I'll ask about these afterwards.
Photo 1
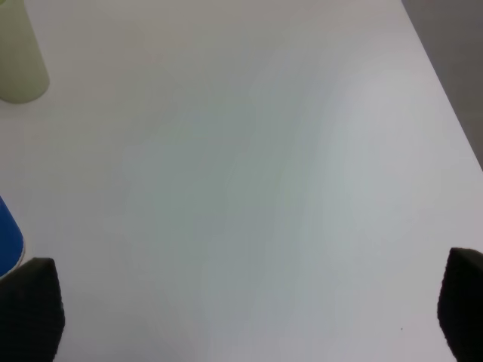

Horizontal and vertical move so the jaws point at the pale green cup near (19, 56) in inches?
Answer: Left: 8 inches and up: 1 inch
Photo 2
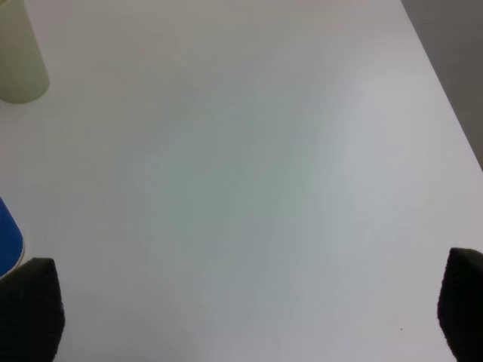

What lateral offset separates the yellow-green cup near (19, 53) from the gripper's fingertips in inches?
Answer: Left: 8 inches
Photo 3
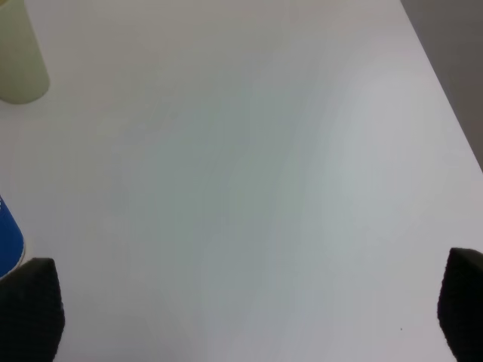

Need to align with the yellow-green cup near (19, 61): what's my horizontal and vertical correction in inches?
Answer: Left: 8 inches and up: 1 inch
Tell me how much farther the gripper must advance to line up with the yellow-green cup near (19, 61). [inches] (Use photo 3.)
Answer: 12 inches
